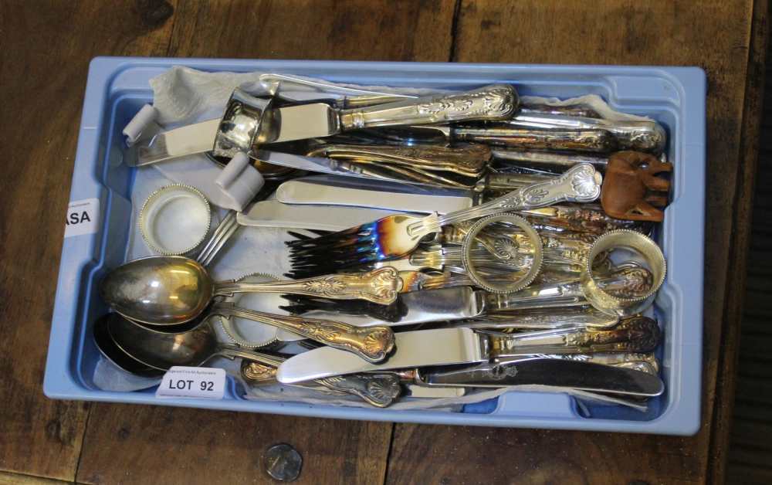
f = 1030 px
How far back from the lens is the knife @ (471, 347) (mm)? approx. 632 millimetres
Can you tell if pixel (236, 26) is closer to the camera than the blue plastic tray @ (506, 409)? no
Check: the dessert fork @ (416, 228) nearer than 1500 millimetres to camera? yes
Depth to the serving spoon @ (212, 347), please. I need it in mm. approx. 676 millimetres
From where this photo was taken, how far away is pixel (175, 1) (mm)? approx. 756 millimetres
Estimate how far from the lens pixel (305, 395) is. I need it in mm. approx. 663 millimetres
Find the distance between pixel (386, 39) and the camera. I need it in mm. approx. 730 millimetres
